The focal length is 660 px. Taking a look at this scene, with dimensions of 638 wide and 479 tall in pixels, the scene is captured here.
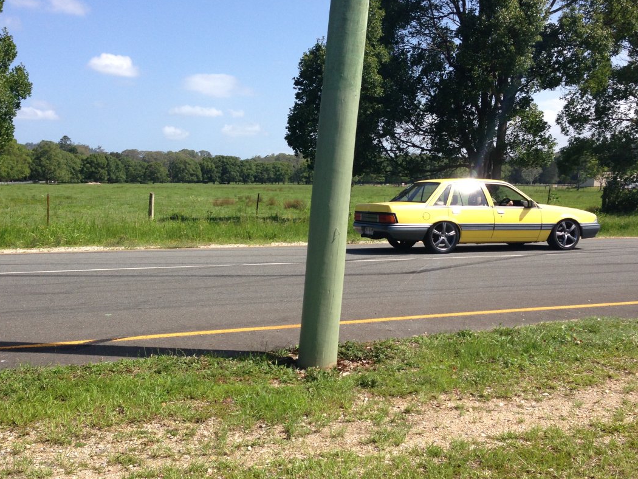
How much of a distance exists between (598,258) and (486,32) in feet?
41.1

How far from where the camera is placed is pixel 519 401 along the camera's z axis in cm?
472

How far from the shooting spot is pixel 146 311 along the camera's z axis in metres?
7.75

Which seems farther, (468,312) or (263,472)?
(468,312)

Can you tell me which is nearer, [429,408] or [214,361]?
[429,408]

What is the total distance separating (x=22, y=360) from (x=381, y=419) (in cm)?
330

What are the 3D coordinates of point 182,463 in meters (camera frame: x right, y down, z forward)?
(-0.75, 1.23, 3.61)

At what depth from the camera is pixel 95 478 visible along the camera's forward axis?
3.42 metres

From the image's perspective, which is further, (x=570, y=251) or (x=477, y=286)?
(x=570, y=251)

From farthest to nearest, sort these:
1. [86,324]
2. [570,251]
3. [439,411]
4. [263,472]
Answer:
1. [570,251]
2. [86,324]
3. [439,411]
4. [263,472]

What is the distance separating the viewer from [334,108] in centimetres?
509

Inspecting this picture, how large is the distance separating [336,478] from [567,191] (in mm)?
78923

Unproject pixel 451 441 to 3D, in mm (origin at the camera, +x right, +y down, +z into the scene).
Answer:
(792, 1201, 3942)

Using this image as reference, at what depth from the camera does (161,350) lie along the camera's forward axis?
6013mm

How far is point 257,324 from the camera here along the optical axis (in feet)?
23.4

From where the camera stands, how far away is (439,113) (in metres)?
25.5

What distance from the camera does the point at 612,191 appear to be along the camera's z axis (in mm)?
32826

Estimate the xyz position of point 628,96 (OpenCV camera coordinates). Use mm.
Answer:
(16077, -7401, 34571)

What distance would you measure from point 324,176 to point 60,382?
251 cm

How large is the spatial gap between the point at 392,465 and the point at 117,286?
22.3 ft

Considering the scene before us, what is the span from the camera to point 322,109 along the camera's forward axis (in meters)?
5.14

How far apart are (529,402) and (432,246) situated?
9.55m

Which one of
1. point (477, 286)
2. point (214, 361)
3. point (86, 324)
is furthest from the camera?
point (477, 286)
